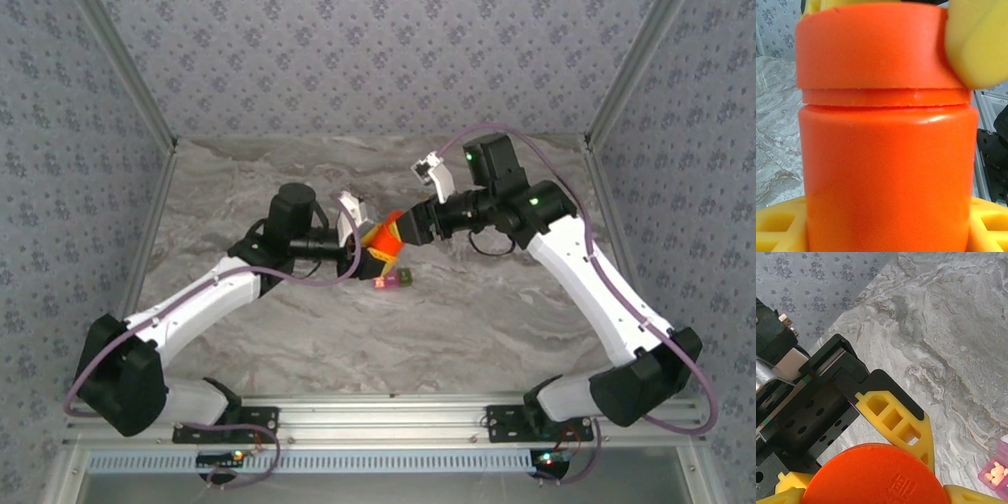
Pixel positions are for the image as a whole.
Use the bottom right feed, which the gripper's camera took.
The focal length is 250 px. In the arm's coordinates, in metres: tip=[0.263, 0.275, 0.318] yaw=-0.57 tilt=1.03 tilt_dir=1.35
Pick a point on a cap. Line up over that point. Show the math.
Cap: at (878, 501)
Spot straight below the gripper: (874, 499)
Gap right in the picture ≈ 0.010 m
Gap up in the picture ≈ -0.003 m
Picture right, in the arm's axes = (cos(yaw), sin(yaw)) = (cos(-0.57), sin(-0.57)) = (0.842, -0.540)
Picture up, in the arm's axes = (-sin(yaw), cos(yaw)) = (0.540, 0.842)
Move = gap right · picture right + gap up · picture up = 0.010 · (0.842, -0.540) + (-0.003) · (0.540, 0.842) = (0.007, -0.008) m
New position = tip + move = (0.263, 0.275) + (0.007, -0.008) = (0.270, 0.267) m
Length of the move = √(0.007² + (-0.008)²) = 0.011 m
Already lined up (within 0.02 m)? 0.011 < 0.02, so yes
